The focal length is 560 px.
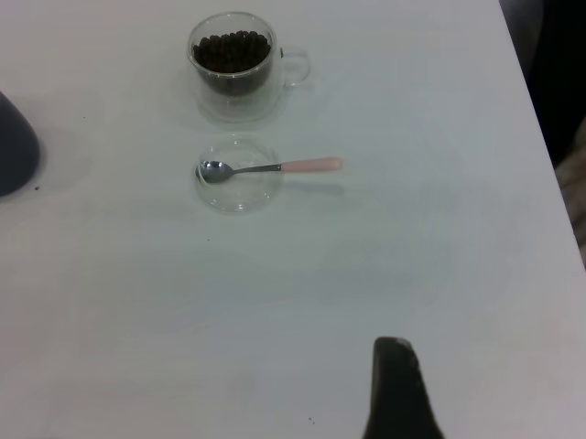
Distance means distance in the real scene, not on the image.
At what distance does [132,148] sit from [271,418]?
0.31 metres

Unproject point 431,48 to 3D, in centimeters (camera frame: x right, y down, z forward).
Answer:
(16.2, -19.9, 63.4)

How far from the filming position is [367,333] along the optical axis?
0.48m

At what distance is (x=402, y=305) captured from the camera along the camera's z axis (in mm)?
488

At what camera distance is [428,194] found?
54.2cm

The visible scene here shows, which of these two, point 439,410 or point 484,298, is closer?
point 439,410

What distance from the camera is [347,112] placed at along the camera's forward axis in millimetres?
594

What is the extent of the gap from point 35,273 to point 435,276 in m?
0.36

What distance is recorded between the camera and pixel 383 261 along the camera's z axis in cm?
50.9

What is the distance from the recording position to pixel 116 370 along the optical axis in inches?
18.40

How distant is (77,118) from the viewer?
59.8cm

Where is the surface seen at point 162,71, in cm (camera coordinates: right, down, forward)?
(-14.1, -17.2, 62.8)

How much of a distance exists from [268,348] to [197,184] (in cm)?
18.3

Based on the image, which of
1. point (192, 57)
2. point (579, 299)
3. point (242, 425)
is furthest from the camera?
point (192, 57)

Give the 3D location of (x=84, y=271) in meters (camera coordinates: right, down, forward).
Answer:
(-0.186, 0.043, 0.512)

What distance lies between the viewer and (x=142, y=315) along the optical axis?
1.609 ft

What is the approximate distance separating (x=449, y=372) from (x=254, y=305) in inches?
6.79

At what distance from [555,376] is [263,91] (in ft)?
1.23

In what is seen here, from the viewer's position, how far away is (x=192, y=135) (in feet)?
1.92

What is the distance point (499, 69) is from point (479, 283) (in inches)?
10.23

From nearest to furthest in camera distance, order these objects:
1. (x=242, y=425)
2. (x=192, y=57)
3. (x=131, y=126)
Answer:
(x=242, y=425) < (x=192, y=57) < (x=131, y=126)

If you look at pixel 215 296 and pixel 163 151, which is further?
pixel 163 151
